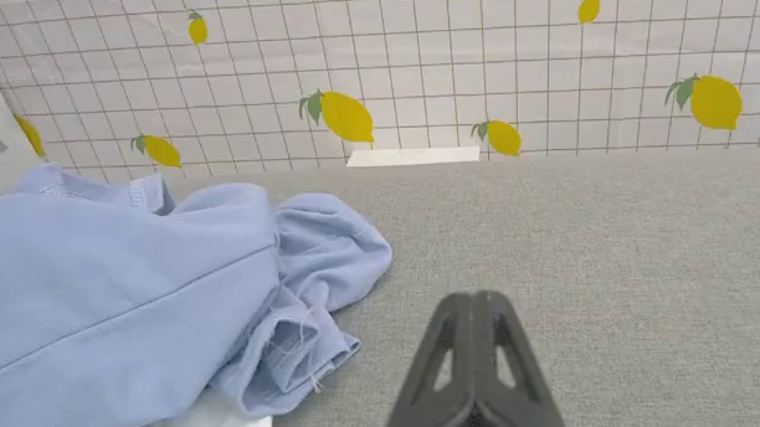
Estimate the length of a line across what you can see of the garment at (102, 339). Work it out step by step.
Physical span ≈ 10.7 cm
Opposite edges: (20, 187), (148, 424)
Span in the image = sqrt((148 - 20)^2 + (424 - 187)^2) = 269 px
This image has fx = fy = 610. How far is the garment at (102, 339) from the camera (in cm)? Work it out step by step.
Depth = focal length * physical span / span in the image = 610 * 10.7 / 269 = 24.3 cm
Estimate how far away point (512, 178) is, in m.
0.46
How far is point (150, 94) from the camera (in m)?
0.99
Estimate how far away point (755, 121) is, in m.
0.96
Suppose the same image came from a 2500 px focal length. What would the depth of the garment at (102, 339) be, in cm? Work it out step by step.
Depth = focal length * physical span / span in the image = 2500 * 10.7 / 269 = 99.4 cm
